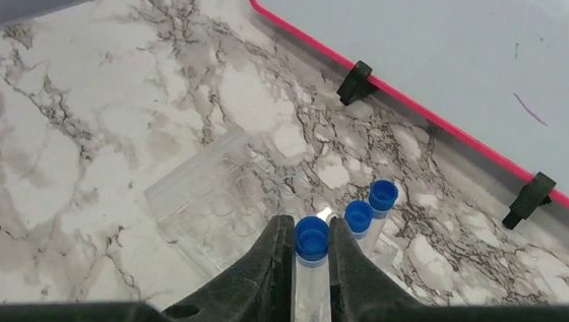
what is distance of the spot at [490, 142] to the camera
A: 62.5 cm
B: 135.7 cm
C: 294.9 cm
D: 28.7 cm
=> D
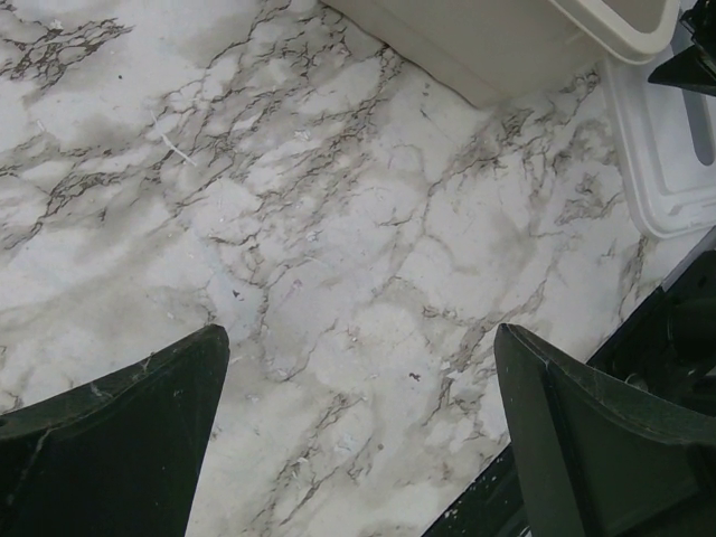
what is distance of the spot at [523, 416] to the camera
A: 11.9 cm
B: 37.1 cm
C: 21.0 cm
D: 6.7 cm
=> A
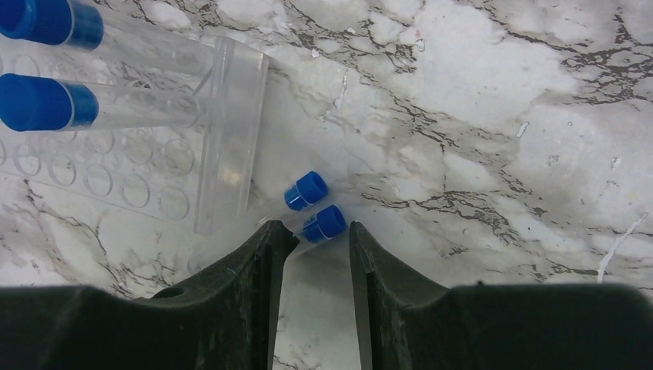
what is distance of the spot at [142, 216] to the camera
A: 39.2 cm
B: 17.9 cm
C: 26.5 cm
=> B
